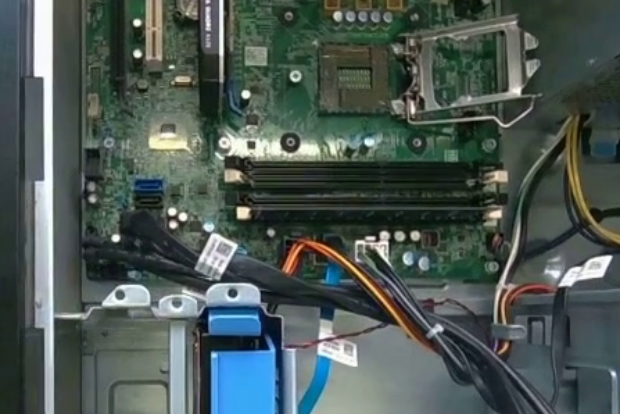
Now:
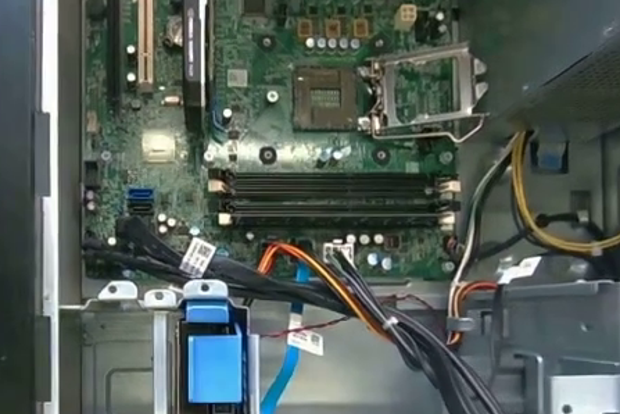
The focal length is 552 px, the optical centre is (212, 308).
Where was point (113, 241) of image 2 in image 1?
[117, 238]
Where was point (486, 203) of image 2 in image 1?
[534, 196]
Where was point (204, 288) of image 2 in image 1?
[231, 294]
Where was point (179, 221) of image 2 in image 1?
[191, 216]
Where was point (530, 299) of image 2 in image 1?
[598, 304]
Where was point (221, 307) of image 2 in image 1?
[251, 317]
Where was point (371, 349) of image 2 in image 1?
[407, 359]
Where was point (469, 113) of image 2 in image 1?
[518, 93]
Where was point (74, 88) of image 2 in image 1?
[73, 65]
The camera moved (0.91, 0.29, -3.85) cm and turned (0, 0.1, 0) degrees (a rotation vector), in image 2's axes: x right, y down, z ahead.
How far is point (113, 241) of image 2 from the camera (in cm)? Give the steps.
In image 1: (117, 238)
Lens distortion: small
With the camera's turn undone = (117, 238) rotated by (0, -0.1, 0) degrees = (116, 238)
Shift in x = 116 - 113 = 3 px, too small to triangulate
Depth by eye ≈ 34.9 cm
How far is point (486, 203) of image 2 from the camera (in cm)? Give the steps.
In image 1: (534, 196)
Lens distortion: small
With the camera's turn undone = (534, 196) rotated by (0, -0.1, 0) degrees = (533, 196)
Shift in x = 533 - 486 = 47 px
Pixels from centre = 533 - 212 = 321 px
Depth = (focal length * move right - pixels from centre * move ahead) / shift = (552 * 0.91 - 321 * (-3.85)) / 47 = (502.32 - (-1235.85)) / 47 = 1738.17 / 47 = 37.0 cm
